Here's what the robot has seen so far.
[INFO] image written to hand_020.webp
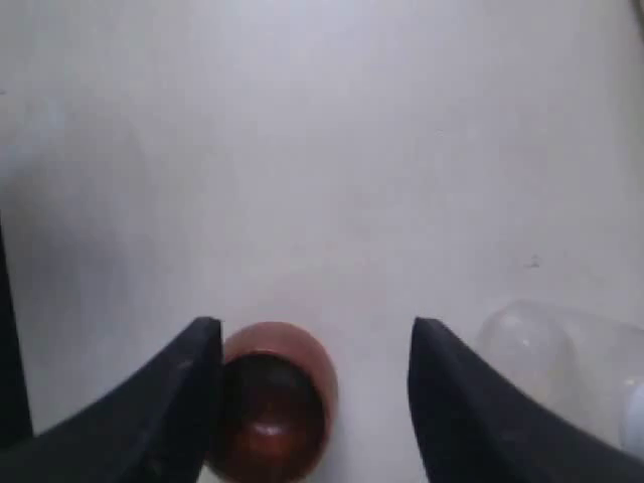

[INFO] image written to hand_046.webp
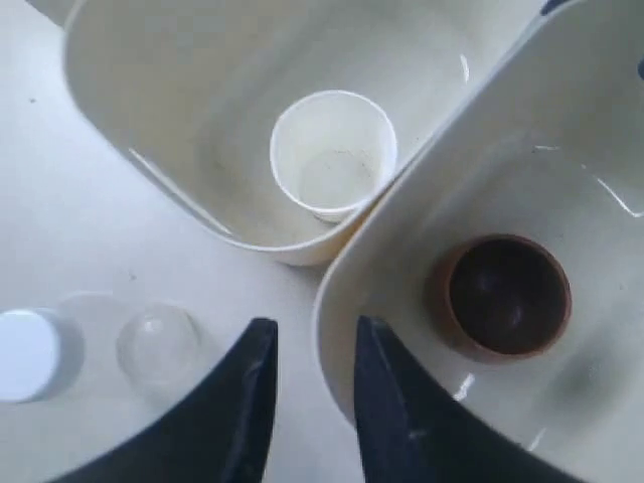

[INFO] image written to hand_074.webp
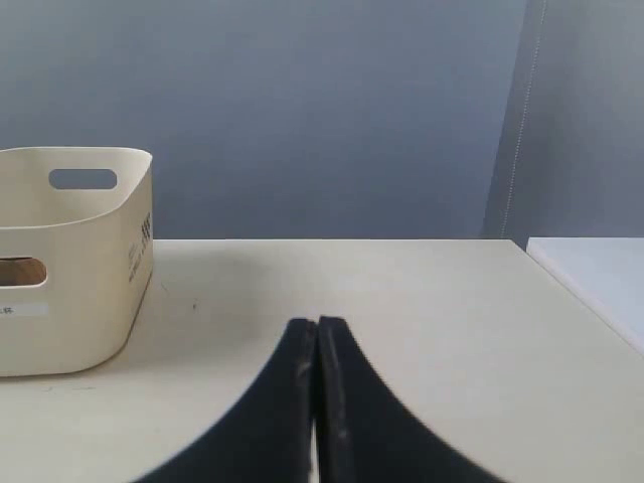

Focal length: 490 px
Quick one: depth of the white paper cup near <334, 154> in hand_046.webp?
Around 366 millimeters.

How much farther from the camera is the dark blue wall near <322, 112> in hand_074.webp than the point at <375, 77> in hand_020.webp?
623 millimeters.

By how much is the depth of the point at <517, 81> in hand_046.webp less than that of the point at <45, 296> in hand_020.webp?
65 millimeters.

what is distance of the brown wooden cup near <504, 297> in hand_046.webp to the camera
Around 327 millimeters.

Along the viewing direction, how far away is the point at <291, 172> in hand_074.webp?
Around 983 millimeters.

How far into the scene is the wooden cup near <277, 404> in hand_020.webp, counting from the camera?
Around 299 millimeters.

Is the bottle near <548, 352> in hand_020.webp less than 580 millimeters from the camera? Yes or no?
Yes.

